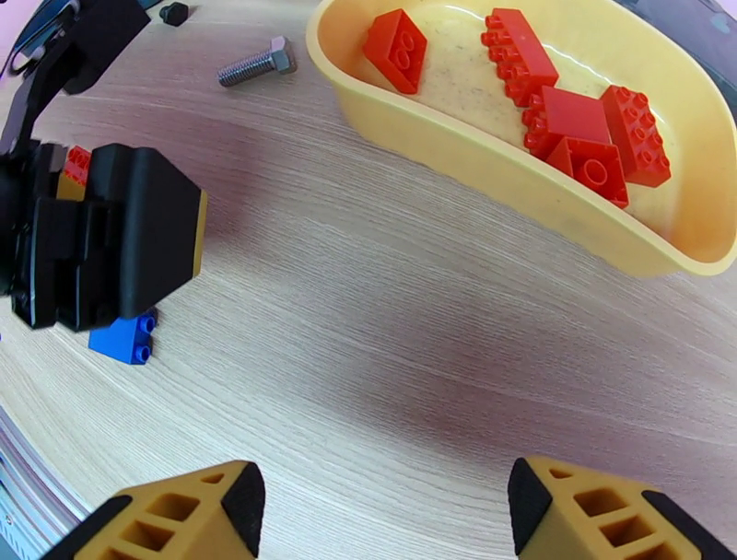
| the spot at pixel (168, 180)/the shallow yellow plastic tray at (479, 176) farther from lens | shallow yellow plastic tray at (479, 176) |
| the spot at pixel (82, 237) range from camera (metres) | 0.089 |
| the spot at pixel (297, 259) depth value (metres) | 0.192 |
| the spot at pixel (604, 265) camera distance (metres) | 0.188 |
